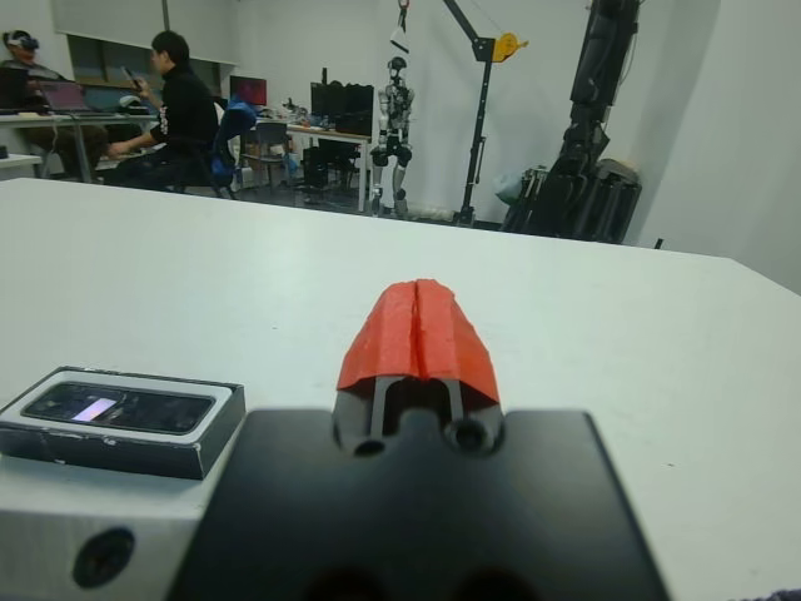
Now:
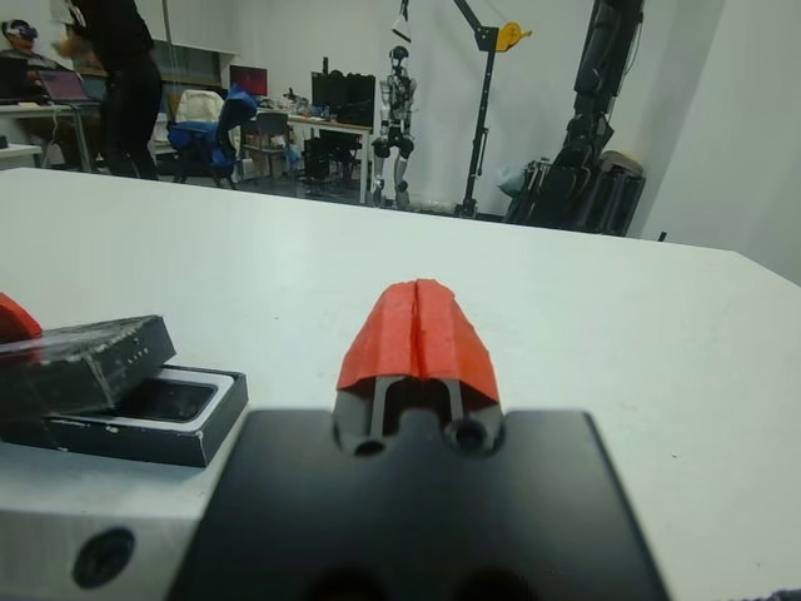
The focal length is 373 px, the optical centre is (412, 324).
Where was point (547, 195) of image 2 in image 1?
[544, 203]
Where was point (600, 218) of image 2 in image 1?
[596, 225]
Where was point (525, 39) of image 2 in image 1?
[521, 49]
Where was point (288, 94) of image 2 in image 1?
[287, 104]
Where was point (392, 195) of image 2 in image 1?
[390, 203]
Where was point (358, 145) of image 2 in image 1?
[357, 154]
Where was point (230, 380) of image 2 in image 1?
[228, 391]
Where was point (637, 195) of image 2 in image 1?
[633, 203]
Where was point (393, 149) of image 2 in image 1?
[391, 158]
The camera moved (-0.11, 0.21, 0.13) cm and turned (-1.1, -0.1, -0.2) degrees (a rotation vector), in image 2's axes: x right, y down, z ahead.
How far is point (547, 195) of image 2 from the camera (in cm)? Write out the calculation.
In image 1: (544, 203)
Lens distortion: small
Without the rotation = (544, 203) rotated by (1.1, 0.1, 0.2) degrees = (546, 195)
Parallax in x = 546 − 547 = -1 px, too small to triangulate
Estimated depth ≈ 181.3 cm
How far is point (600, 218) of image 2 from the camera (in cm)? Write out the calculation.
In image 1: (596, 225)
Lens distortion: small
Without the rotation = (596, 225) rotated by (1.1, 0.1, 0.2) degrees = (598, 218)
Parallax in x = 598 − 600 = -2 px, too small to triangulate
Estimated depth ≈ 283.1 cm
